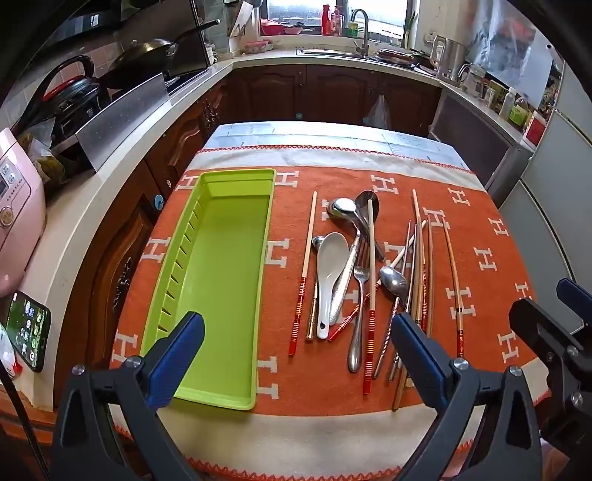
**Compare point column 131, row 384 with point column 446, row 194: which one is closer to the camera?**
Point column 131, row 384

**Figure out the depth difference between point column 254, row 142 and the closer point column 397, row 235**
About 14.9 cm

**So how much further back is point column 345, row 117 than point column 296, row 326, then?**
About 81.3 cm

